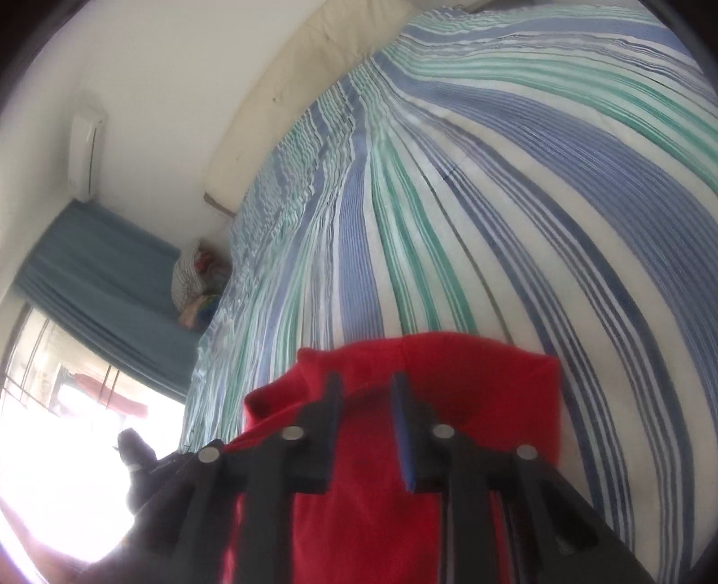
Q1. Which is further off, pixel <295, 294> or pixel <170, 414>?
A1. pixel <170, 414>

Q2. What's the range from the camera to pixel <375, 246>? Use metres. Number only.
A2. 0.23

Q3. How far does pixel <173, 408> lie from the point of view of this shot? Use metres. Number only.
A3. 1.80

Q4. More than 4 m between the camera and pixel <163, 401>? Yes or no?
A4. No

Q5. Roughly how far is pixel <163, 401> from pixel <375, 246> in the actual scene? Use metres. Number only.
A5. 2.55

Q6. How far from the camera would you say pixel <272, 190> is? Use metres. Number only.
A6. 1.13

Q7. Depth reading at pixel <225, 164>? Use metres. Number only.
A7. 1.29

